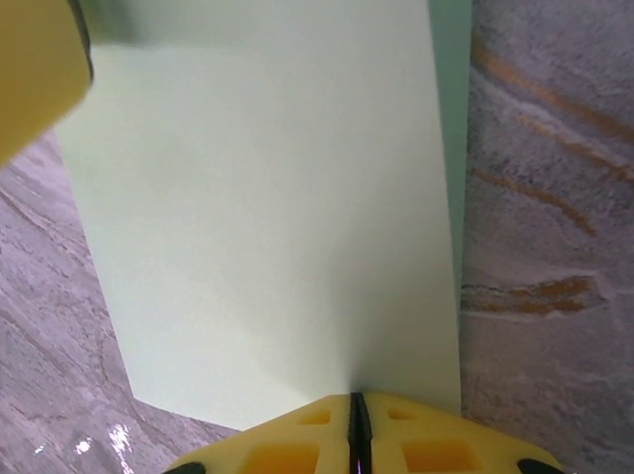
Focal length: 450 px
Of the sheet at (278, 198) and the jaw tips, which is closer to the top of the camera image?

the sheet at (278, 198)

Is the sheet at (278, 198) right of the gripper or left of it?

left

